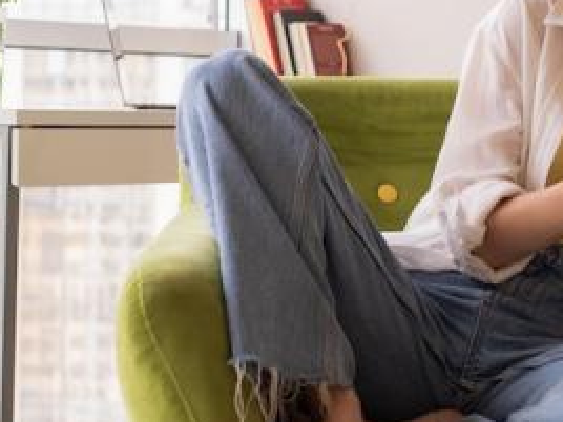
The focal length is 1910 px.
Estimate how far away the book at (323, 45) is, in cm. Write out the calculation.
Opposite edges: (291, 45), (348, 45)
Real size ≈ 11.6 cm
Apparent size = 348 - 291 = 57 px
Depth = focal length × real size / apparent size = 1910 × 11.6 / 57 = 388.7 cm
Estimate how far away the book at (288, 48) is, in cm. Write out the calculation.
Opposite edges: (298, 9), (298, 75)
Real size ≈ 13.4 cm
Apparent size = 75 - 9 = 66 px
Depth = focal length × real size / apparent size = 1910 × 13.4 / 66 = 387.8 cm
